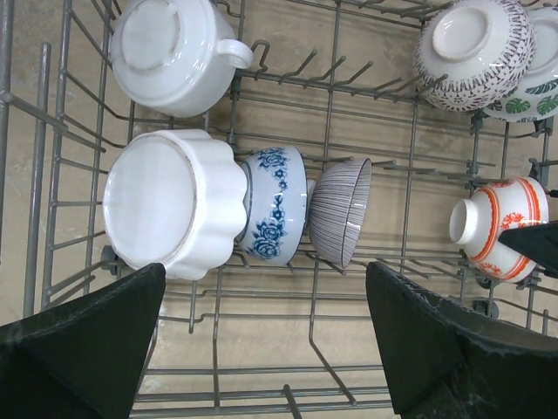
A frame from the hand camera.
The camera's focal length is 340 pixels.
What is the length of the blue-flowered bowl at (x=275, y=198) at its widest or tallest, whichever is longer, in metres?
0.102 m, roughly.

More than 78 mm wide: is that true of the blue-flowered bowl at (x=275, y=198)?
No.

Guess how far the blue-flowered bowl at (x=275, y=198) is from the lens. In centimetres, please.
Depth: 27.7 cm.

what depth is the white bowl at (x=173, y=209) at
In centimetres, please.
Depth: 26.7 cm.

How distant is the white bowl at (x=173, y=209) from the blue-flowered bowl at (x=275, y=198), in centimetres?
Somewhere around 8.2 cm.

